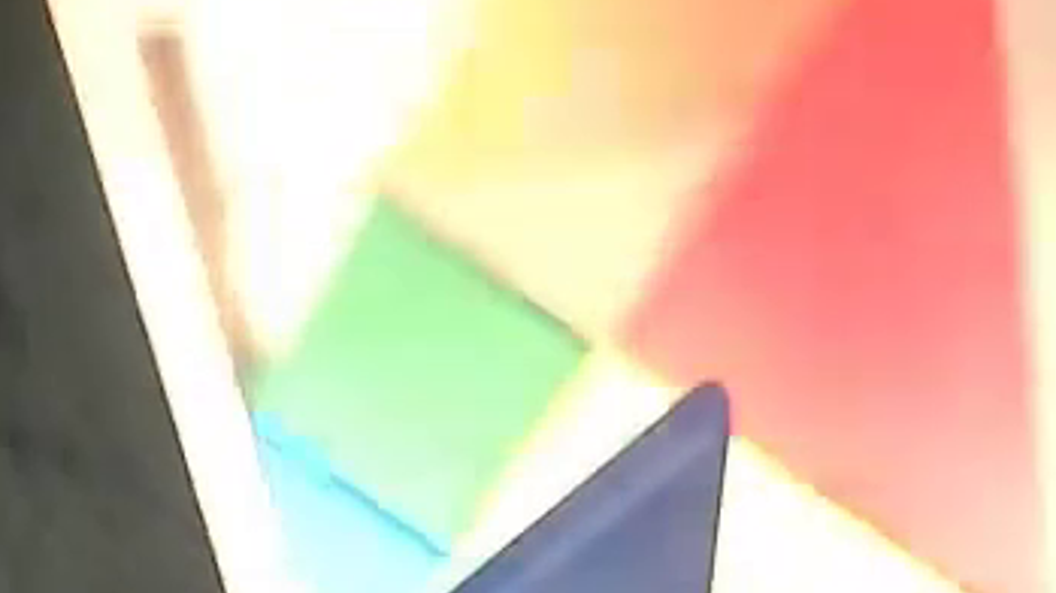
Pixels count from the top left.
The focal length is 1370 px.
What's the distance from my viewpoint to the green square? 7.2 inches
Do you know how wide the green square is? 1.3 inches
